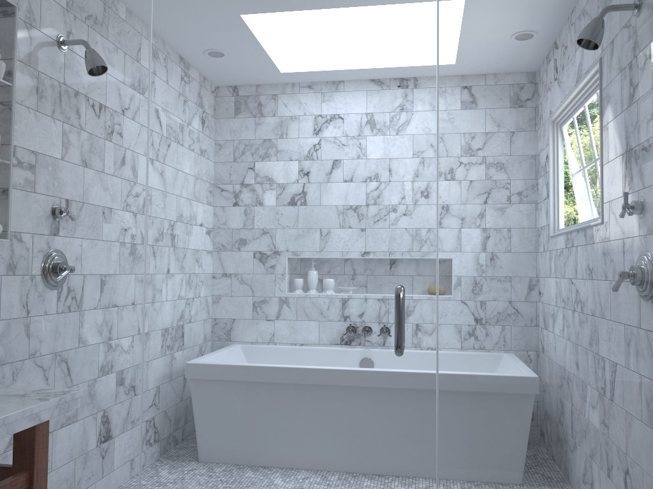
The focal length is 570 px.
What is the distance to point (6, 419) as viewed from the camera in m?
1.25

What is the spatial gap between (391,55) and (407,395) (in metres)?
3.87

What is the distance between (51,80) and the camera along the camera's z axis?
203 inches

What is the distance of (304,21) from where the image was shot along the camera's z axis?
6.64m

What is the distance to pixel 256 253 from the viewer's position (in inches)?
231

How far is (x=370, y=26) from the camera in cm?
655

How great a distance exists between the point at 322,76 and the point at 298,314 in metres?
2.80

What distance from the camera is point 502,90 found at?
20.9 ft

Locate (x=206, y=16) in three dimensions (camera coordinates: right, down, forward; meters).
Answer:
(-1.26, -2.39, 5.92)

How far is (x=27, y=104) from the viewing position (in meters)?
4.97

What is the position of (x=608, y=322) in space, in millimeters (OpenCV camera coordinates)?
(2174, 602, 4357)

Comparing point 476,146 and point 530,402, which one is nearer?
point 530,402

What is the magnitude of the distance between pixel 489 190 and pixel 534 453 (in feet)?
8.66

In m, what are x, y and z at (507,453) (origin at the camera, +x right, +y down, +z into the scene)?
(1.40, 1.62, 4.38)

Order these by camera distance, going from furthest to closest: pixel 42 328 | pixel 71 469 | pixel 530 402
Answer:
pixel 530 402 → pixel 42 328 → pixel 71 469

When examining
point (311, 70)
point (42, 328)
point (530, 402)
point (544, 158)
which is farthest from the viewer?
point (311, 70)

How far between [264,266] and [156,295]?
1.18 metres

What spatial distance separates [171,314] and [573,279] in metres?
3.59

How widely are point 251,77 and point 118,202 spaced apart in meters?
2.35

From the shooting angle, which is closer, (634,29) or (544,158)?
(634,29)

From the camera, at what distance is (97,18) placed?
5625mm

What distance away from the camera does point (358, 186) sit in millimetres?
6083

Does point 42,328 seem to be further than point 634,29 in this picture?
No
